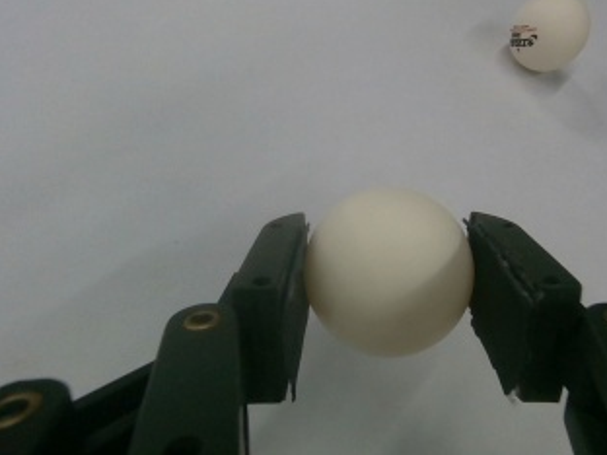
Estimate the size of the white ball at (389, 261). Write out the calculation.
True size ≈ 3.5 cm
Opposite edges: (389, 189), (389, 354)
Size in pixels = 354 − 189 = 165 px
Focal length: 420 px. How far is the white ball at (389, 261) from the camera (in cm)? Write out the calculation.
Depth = focal length × true size / size in pixels = 420 × 3.5 / 165 = 8.9 cm
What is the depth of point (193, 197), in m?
0.156
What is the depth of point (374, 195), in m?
0.092
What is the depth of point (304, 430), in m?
0.128
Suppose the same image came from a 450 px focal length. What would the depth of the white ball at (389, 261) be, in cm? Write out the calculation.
Depth = focal length × true size / size in pixels = 450 × 3.5 / 165 = 9.5 cm
